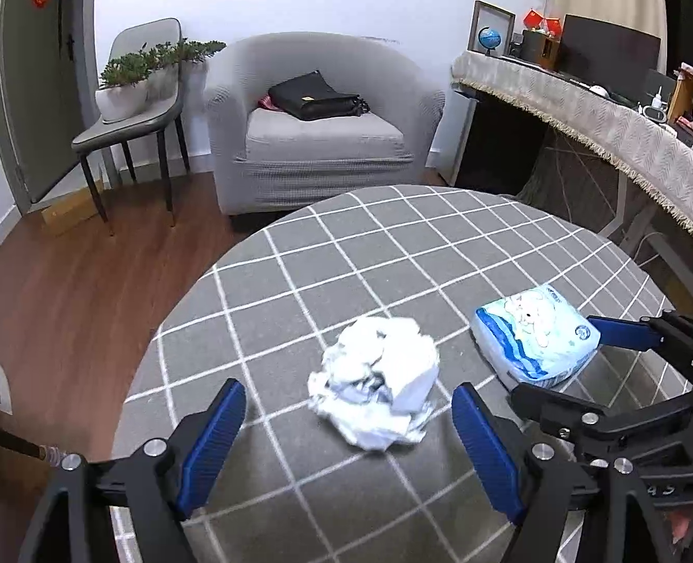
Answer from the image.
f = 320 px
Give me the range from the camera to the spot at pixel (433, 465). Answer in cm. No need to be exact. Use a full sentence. Measured from the camera, the spot at pixel (433, 465) is 12 cm away.
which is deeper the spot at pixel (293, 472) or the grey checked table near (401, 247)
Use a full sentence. Of the spot at pixel (293, 472) and the grey checked table near (401, 247), the camera is farther from the grey checked table near (401, 247).
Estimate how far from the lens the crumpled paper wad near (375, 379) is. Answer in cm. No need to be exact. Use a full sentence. The z-distance from the camera to the crumpled paper wad near (375, 379) is 11 cm.
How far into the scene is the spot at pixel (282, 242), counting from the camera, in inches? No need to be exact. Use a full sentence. The spot at pixel (282, 242) has a depth from the camera of 8 in.
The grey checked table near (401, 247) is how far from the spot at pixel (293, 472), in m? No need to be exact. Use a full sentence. The straight-line distance between the spot at pixel (293, 472) and the grey checked table near (401, 247) is 0.16 m.
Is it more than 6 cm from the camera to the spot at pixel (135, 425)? yes
